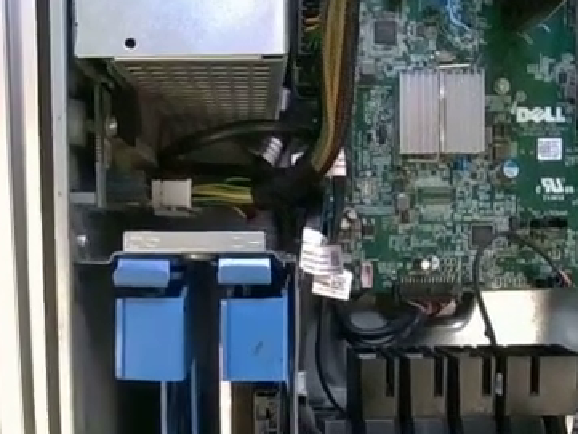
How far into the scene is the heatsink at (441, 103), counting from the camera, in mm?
Around 324 millimetres.
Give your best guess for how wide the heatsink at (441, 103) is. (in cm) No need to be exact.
4 centimetres or so.
